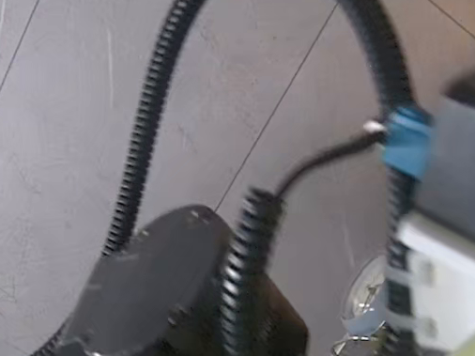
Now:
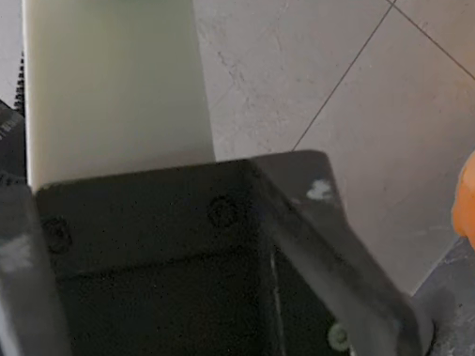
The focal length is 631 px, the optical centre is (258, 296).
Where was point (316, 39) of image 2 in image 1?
out of view
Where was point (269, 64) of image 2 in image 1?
[243, 22]
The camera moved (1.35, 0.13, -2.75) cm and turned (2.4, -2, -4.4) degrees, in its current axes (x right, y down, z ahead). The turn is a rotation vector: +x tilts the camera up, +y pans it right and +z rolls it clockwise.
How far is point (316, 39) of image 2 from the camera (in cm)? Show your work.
Match in image 1: out of view, so can't triangulate
Depth ≈ 65.3 cm
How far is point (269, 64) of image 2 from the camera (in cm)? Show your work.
Match in image 1: (243, 22)
Lens distortion: small, but non-square pixels can throw off triangulation
Depth ≈ 66.0 cm
